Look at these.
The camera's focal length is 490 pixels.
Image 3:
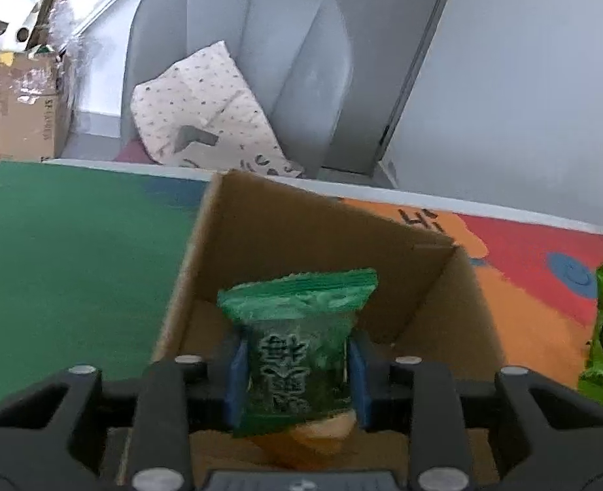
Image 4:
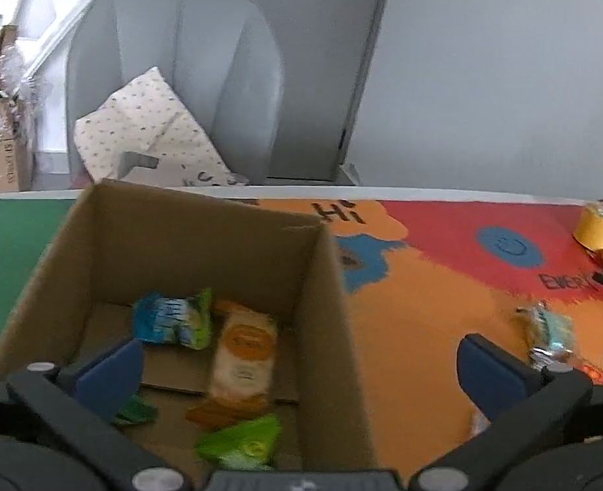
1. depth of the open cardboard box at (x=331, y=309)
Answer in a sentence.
It's about 26.4 centimetres away.
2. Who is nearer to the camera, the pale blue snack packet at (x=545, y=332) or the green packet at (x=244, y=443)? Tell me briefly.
The green packet, I think.
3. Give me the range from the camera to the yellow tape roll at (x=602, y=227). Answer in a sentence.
It's about 59.3 centimetres away.
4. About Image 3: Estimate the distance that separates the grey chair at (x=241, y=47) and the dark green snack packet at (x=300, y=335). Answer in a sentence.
My estimate is 95.5 centimetres.
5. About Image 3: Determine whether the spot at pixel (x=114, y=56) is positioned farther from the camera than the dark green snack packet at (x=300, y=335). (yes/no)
yes
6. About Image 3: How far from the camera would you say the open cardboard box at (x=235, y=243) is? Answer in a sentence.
The open cardboard box at (x=235, y=243) sits about 29.2 centimetres away.
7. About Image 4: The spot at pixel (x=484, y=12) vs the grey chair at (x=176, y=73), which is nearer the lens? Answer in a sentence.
The grey chair at (x=176, y=73) is in front.
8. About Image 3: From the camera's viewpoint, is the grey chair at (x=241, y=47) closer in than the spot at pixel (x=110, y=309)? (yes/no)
no
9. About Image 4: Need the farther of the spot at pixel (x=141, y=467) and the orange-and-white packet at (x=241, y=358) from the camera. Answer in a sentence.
It would be the orange-and-white packet at (x=241, y=358).
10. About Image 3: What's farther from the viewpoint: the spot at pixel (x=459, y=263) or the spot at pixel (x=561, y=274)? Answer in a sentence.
The more distant is the spot at pixel (x=561, y=274).
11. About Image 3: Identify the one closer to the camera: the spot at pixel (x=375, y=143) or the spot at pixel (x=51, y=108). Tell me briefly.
the spot at pixel (x=51, y=108)
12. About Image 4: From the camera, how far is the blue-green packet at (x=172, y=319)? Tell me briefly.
30.2 centimetres.
